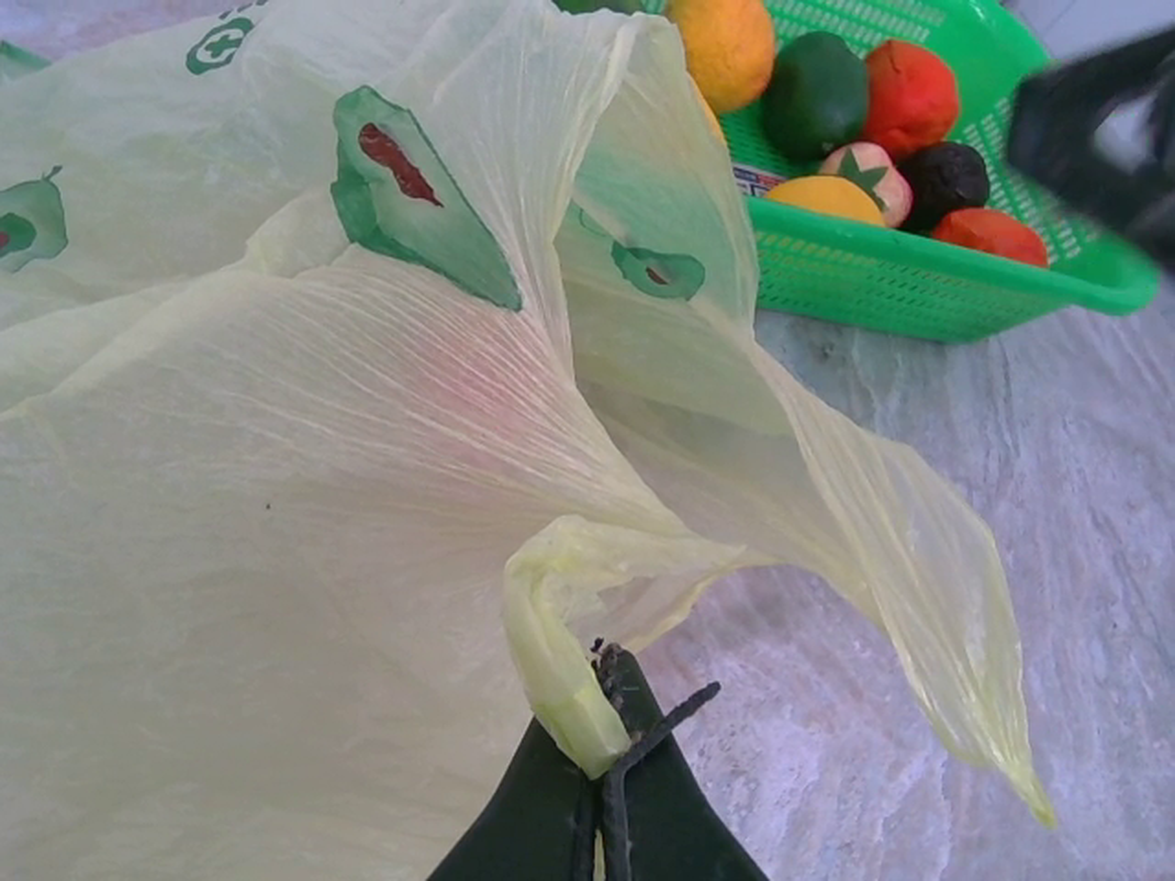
Prompt: the orange-red fruit near (911, 81) how wide
Response: 53 mm

Prompt: What's the z-distance of the green basket near (827, 267) from the camera?
Response: 347 mm

